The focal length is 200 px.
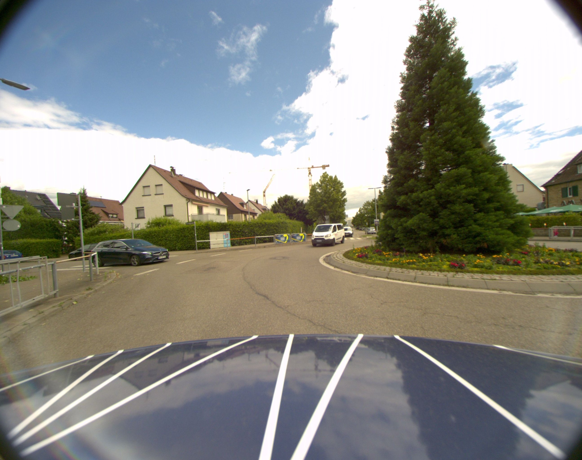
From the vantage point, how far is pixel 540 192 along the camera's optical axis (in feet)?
124

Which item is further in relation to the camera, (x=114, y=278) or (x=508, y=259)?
(x=114, y=278)

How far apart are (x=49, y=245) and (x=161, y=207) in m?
12.1

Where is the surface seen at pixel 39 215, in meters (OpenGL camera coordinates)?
(-39.56, 2.63, -31.95)

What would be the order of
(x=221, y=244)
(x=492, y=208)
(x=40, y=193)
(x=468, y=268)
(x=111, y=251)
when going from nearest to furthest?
(x=468, y=268) → (x=492, y=208) → (x=111, y=251) → (x=221, y=244) → (x=40, y=193)

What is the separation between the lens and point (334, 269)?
28.6ft

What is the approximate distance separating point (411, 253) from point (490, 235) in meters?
2.60

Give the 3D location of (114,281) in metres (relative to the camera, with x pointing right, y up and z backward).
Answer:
(-6.81, -1.89, -7.85)

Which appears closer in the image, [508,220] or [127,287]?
[127,287]

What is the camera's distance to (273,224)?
24.3m

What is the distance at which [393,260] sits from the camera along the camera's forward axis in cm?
805

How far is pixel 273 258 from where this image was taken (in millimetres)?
12486

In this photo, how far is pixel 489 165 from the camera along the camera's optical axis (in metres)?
7.79

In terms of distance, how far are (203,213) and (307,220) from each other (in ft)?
57.8

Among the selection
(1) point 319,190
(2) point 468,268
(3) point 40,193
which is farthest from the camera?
(3) point 40,193

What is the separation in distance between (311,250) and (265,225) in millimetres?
9081

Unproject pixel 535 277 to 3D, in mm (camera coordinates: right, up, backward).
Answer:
(6411, -1199, -5391)

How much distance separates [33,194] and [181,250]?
4673 centimetres

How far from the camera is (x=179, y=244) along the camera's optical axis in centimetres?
2013

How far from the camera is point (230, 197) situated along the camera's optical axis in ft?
144

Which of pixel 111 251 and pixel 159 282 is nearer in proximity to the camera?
pixel 159 282

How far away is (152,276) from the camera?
28.4ft

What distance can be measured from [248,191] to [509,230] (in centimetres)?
2041
